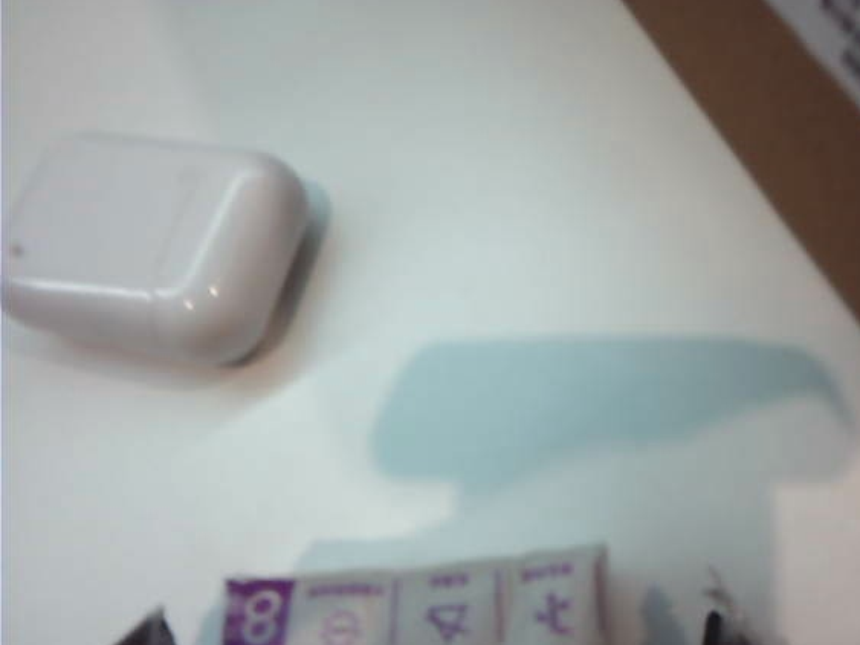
in-plane offset from the gripper's centerline to the small white case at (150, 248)	left: 5 cm and up: 4 cm
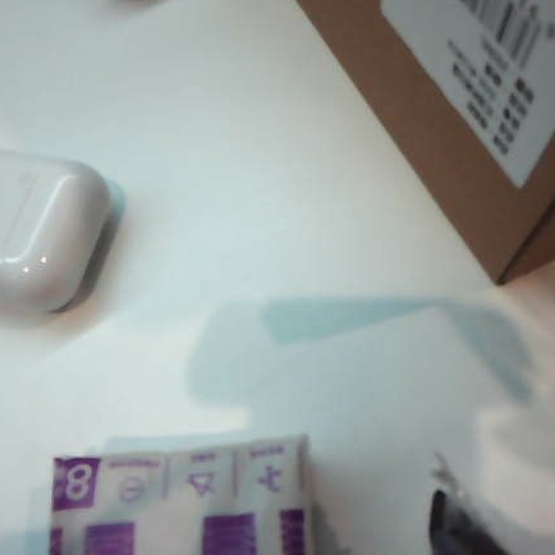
in-plane offset from the gripper's centerline to the cardboard box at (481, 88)	right: 5 cm and up: 6 cm
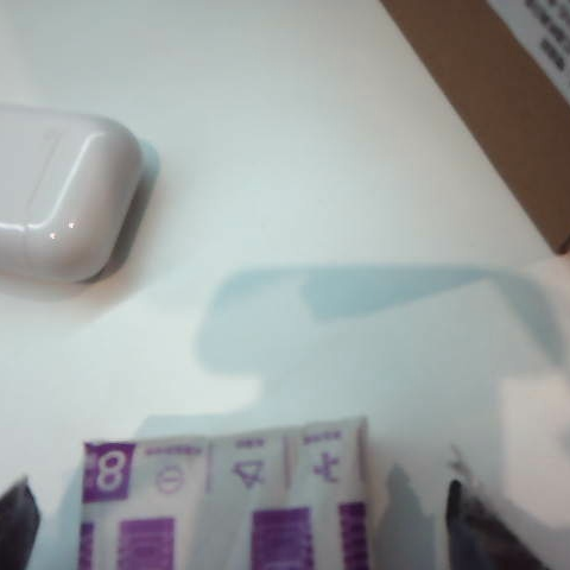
in-plane offset from the gripper's centerline to the small white case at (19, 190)	left: 5 cm and up: 4 cm
